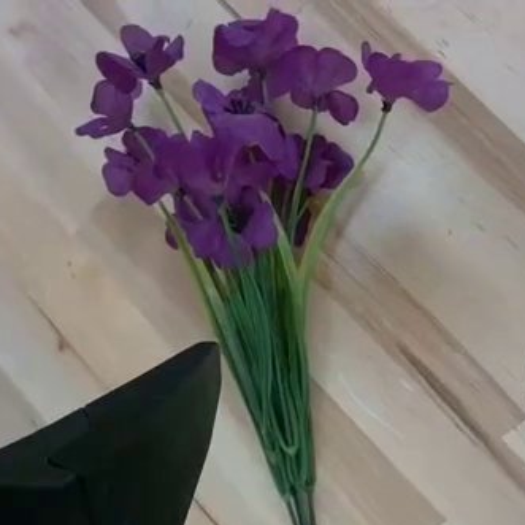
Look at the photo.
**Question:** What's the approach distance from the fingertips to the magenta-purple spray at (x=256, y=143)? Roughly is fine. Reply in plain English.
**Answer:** Along where the gripper points, the separation between its tips and the magenta-purple spray at (x=256, y=143) is 0.08 meters.

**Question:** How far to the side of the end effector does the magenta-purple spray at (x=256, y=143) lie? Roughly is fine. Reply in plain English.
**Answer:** To line the gripper up with the magenta-purple spray at (x=256, y=143), it needs to move 0.04 meters to the left.

